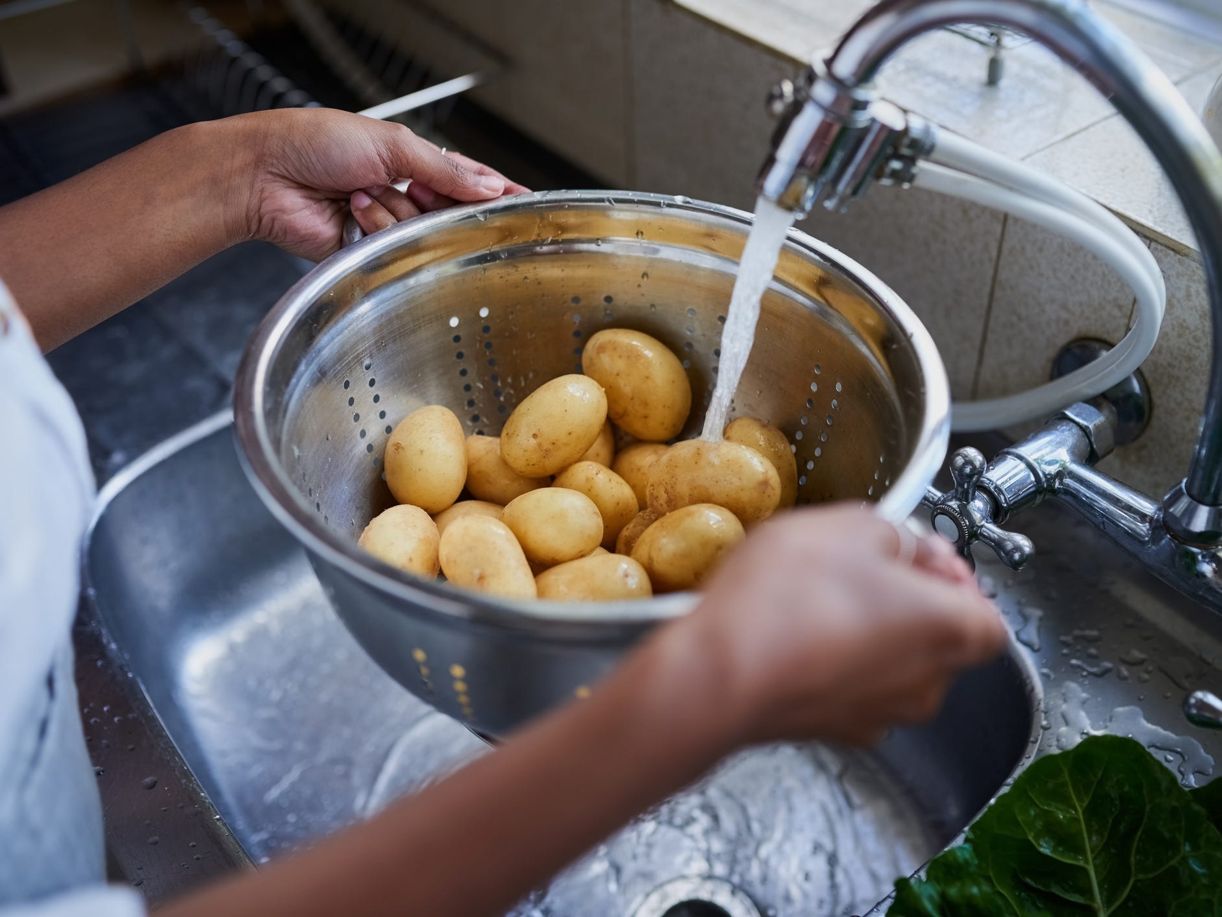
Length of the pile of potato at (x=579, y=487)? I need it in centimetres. 19.1 cm
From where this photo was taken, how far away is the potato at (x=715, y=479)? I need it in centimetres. 69.9 cm
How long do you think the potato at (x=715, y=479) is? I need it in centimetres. 5.6 cm
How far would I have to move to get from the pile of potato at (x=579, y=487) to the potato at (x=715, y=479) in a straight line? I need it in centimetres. 7.5 cm
